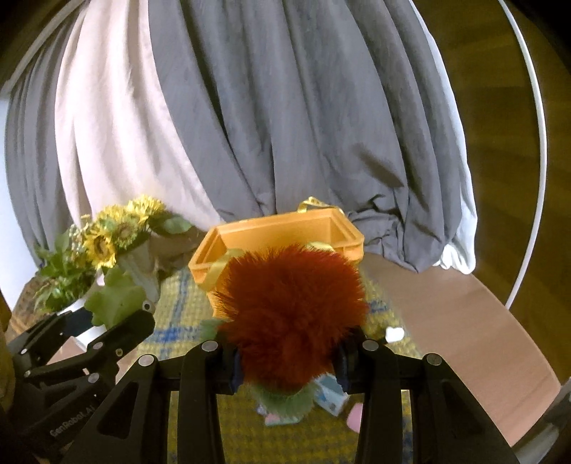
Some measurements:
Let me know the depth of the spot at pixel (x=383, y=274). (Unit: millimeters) 482 millimeters.
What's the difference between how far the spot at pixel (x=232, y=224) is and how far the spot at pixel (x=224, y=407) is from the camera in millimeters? 249 millimeters.
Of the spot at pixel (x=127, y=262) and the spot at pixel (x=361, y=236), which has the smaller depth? The spot at pixel (x=361, y=236).
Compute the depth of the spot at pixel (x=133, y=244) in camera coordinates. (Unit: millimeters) 411 millimeters.
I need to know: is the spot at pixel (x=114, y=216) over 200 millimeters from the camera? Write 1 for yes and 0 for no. 1
